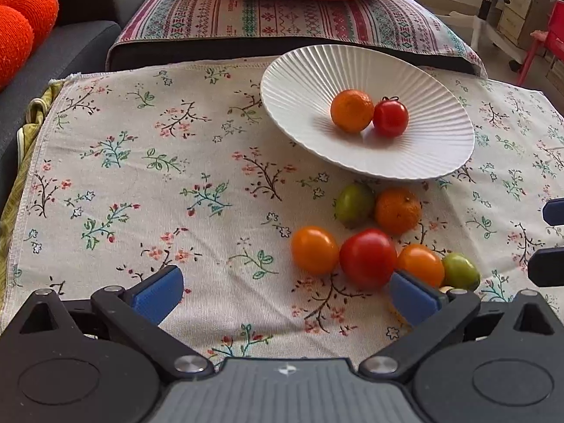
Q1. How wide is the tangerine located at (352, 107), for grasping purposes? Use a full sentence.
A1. To grasp the tangerine located at (352, 107), the gripper must open about 4.0 cm.

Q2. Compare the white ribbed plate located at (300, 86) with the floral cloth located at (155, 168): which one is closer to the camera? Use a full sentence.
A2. When the white ribbed plate located at (300, 86) and the floral cloth located at (155, 168) are compared by distance to the camera, the closer is the floral cloth.

